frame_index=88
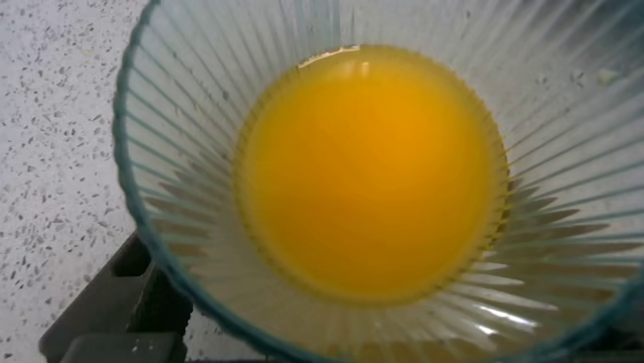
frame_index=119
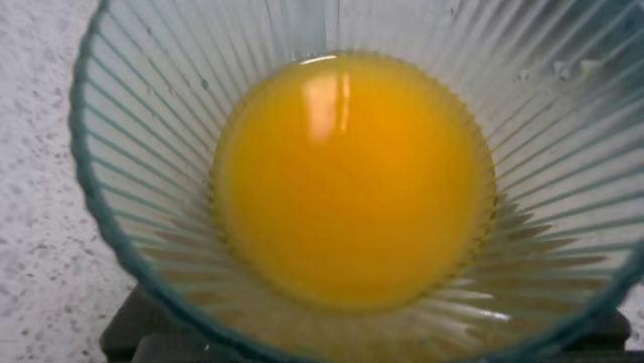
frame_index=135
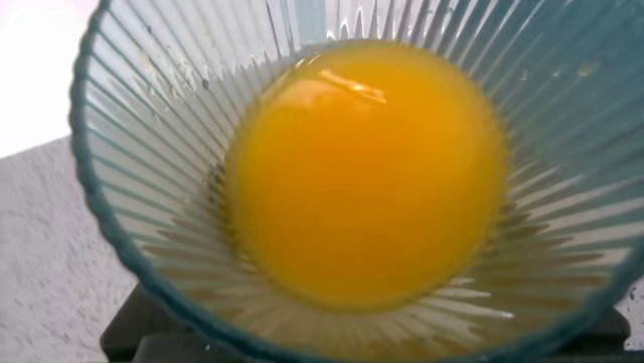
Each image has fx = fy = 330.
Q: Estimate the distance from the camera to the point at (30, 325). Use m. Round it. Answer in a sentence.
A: The camera is 0.29 metres from the point at (30, 325).
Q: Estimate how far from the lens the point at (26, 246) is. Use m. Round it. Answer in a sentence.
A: That's 0.32 metres.
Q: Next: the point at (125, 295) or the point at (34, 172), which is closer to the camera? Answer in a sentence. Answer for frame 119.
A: I'd say the point at (125, 295).
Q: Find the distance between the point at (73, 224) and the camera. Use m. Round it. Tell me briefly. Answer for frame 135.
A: 0.32 metres, roughly.
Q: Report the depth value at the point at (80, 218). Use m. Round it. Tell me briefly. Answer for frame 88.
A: Somewhere near 0.16 metres.
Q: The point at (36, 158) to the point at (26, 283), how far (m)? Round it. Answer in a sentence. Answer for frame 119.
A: My estimate is 0.07 metres.
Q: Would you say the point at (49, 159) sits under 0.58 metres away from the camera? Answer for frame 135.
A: yes
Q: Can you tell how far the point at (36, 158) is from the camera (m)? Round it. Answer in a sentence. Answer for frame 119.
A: It's about 0.18 metres away.
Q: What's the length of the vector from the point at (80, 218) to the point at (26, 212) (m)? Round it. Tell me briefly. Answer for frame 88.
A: Close to 0.03 metres.
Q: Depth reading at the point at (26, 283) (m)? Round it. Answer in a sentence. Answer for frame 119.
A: Its depth is about 0.15 metres.
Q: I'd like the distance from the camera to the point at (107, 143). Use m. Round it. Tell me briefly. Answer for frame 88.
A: Around 0.17 metres.
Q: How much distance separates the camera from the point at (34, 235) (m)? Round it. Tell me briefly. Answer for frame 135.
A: Estimated at 0.32 metres.
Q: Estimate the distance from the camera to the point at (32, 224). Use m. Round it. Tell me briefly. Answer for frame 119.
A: Around 0.16 metres.
